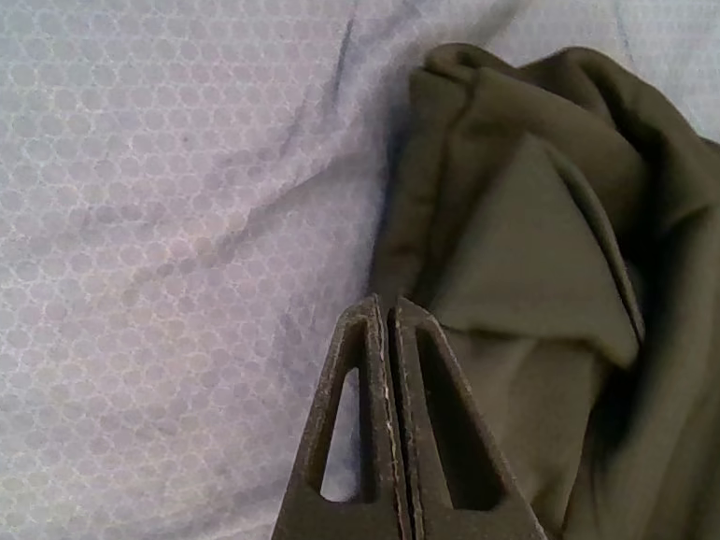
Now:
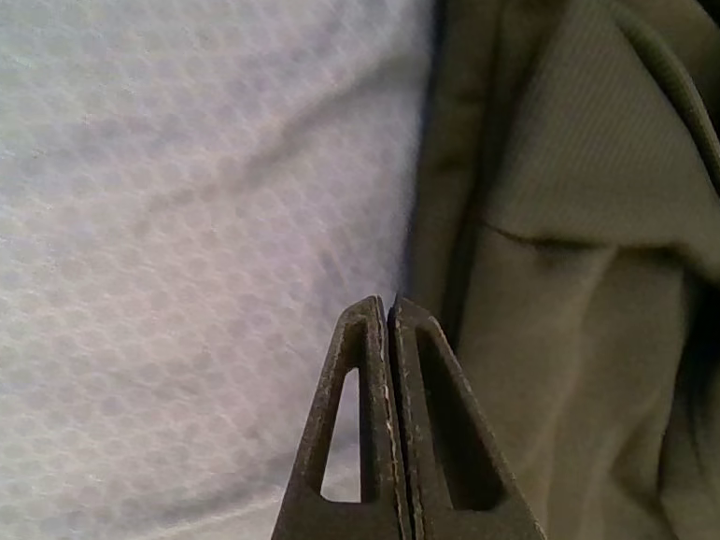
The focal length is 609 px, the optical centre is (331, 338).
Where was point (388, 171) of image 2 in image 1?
[340, 246]
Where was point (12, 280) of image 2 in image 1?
[18, 339]
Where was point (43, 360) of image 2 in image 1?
[41, 406]
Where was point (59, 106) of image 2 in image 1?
[64, 196]
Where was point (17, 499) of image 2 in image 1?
[13, 527]
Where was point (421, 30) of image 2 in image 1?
[368, 132]
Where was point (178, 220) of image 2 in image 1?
[161, 288]
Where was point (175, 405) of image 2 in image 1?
[153, 445]
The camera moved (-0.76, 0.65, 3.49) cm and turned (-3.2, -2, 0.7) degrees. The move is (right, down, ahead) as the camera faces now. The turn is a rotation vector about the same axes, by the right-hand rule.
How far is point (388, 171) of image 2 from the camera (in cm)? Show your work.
In image 1: (340, 246)
Lens distortion: small
Corrected for the turn = (340, 246) rotated by (3.2, 2, -0.7) degrees = (360, 211)
Shift in y = 211 − 171 = 40 px
Pixels from centre = 211 − 338 = -127 px
Depth = (focal length × move down − pixels from centre × move ahead) / shift = (609 × 0.65 − (-127) × 3.49) / 40 = (395.85 − (-443.23)) / 40 = 839.08 / 40 = 21.0 cm
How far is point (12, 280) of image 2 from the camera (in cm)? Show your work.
In image 1: (18, 339)
Lens distortion: small
Corrected for the turn = (18, 339) rotated by (3.2, 2, -0.7) degrees = (44, 309)
Shift in x = 44 − 12 = 32 px
Pixels from centre = 44 − 331 = -287 px
Depth = (focal length × move right − pixels from centre × move ahead) / shift = (609 × (-0.76) − (-287) × 3.49) / 32 = (-462.84 − (-1001.63)) / 32 = 538.79 / 32 = 16.8 cm
